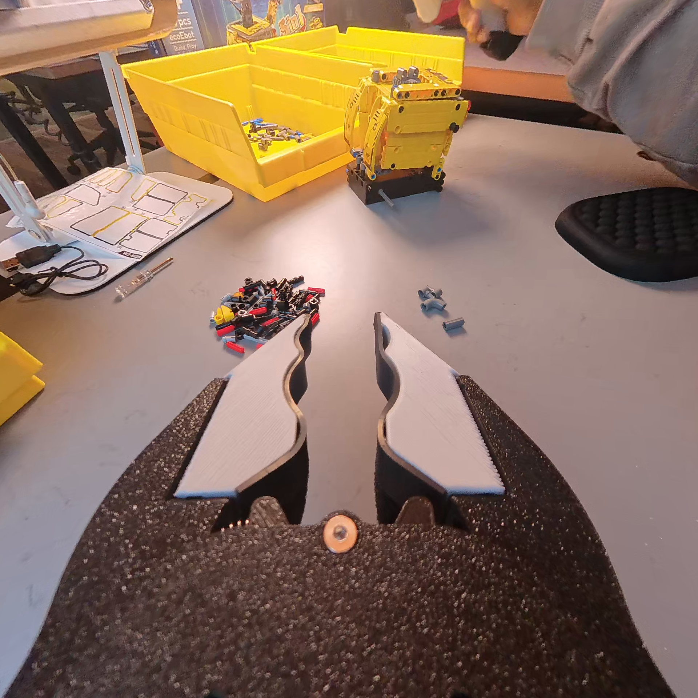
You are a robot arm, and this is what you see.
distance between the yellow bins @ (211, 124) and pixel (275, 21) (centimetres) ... 36
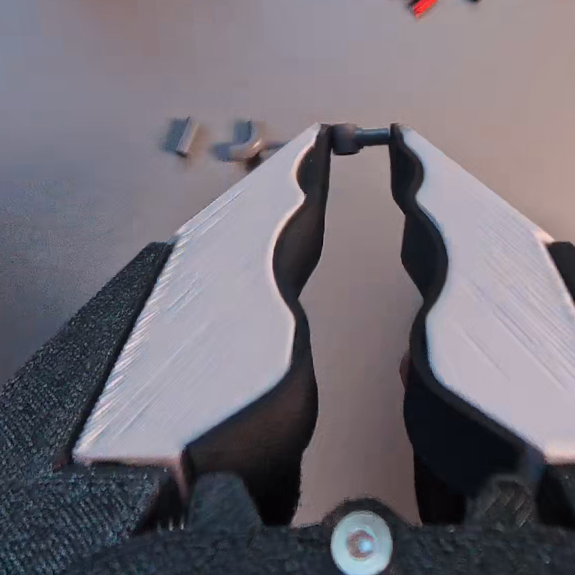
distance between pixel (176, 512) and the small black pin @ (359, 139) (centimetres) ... 10
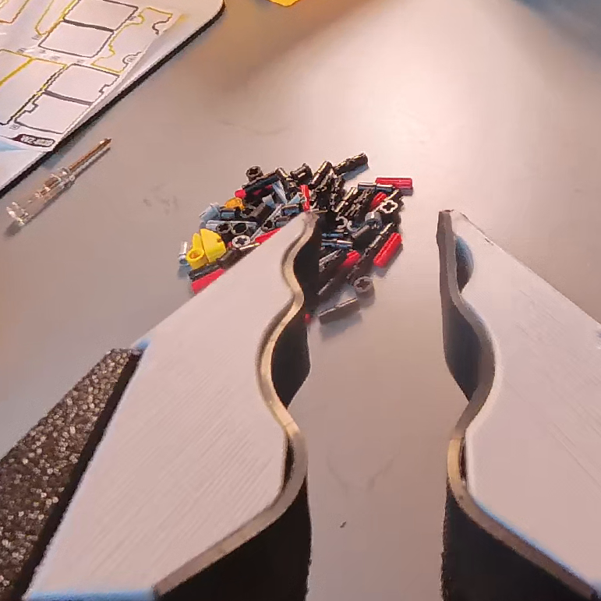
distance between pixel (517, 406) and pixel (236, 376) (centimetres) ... 4
